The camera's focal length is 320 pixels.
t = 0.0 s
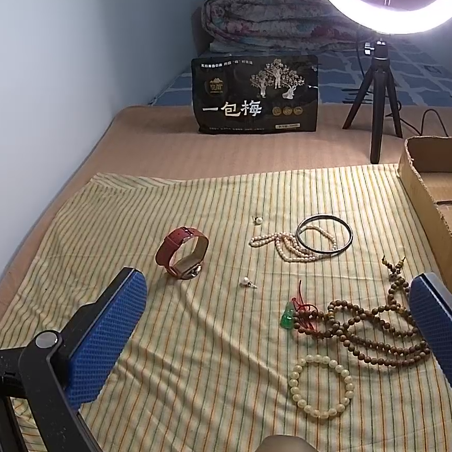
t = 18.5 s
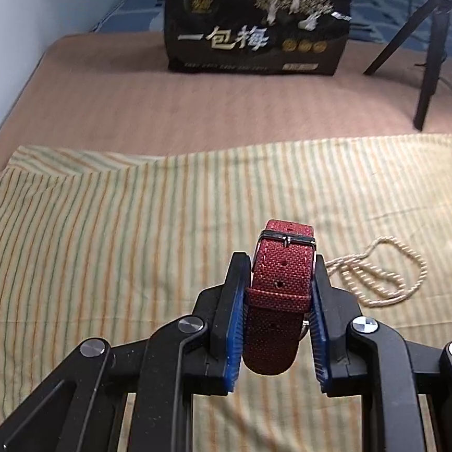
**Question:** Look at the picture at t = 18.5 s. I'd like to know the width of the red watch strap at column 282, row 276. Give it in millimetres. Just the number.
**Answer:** 20

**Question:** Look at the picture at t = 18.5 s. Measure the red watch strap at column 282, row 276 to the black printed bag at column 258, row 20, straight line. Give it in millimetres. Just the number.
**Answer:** 351

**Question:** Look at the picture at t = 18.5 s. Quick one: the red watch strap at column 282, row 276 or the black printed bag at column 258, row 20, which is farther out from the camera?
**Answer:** black printed bag

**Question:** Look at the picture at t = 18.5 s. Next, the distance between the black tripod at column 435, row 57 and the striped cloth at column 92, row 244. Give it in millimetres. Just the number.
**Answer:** 419

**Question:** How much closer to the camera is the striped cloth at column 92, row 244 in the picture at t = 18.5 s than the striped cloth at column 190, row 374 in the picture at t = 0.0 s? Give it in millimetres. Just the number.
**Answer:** 36

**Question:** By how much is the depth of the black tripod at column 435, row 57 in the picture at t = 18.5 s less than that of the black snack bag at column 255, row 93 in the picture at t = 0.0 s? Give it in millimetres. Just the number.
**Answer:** 234

